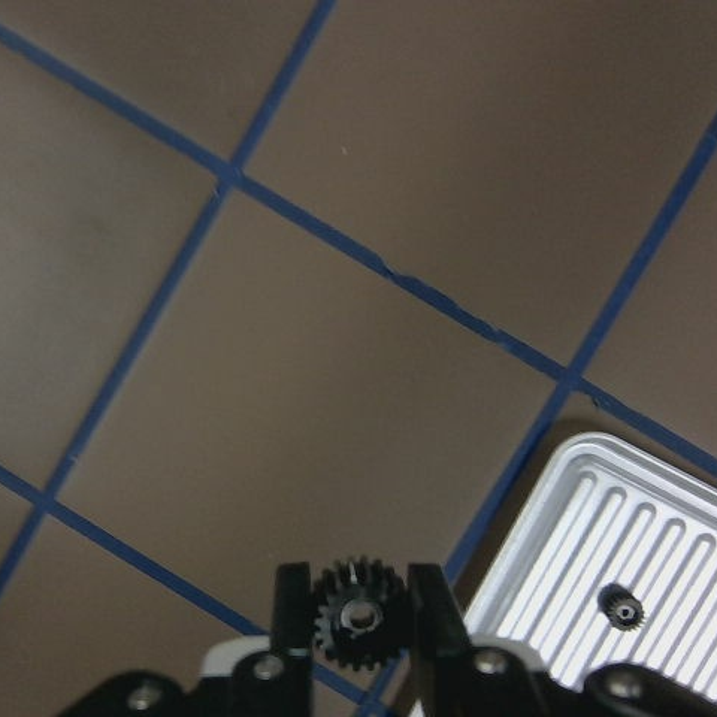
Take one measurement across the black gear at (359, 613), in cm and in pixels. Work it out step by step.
Physical span ≈ 2.2 cm
Endpoints: (358, 561), (362, 667)
Span in the image = √((362 - 358)² + (667 - 561)²) = 106 px
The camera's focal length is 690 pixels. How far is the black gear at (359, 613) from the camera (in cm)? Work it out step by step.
Distance = focal length · physical span / span in the image = 690 · 2.2 / 106 = 14.3 cm
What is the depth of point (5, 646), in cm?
45.3
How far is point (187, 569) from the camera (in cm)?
44.1
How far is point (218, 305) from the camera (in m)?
0.430
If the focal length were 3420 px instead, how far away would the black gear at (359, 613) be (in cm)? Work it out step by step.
Distance = focal length · physical span / span in the image = 3420 · 2.2 / 106 = 71.0 cm
